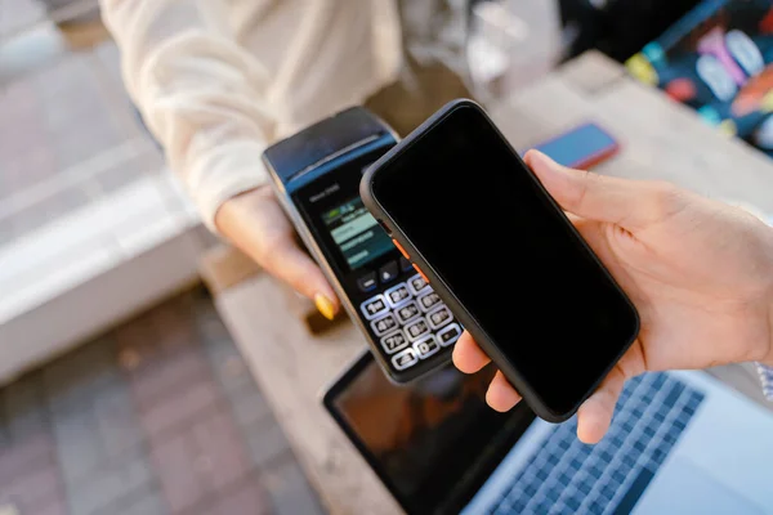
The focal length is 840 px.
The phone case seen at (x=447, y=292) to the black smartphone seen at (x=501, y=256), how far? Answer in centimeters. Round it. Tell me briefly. I get 4 cm.
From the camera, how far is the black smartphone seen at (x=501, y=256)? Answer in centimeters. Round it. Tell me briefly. Roughly 40 cm from the viewpoint.
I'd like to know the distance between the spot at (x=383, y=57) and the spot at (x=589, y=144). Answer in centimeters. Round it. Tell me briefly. Looks like 14 cm.
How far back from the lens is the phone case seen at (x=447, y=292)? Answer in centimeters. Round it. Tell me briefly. Approximately 39 cm.
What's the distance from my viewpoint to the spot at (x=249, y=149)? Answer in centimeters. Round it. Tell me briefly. Estimated at 47 cm.
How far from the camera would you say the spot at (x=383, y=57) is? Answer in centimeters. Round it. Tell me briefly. Depth: 54 cm.
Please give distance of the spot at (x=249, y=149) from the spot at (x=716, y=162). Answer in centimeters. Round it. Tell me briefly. About 30 cm apart.
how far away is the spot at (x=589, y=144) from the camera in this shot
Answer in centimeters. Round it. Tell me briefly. Somewhere near 55 cm.
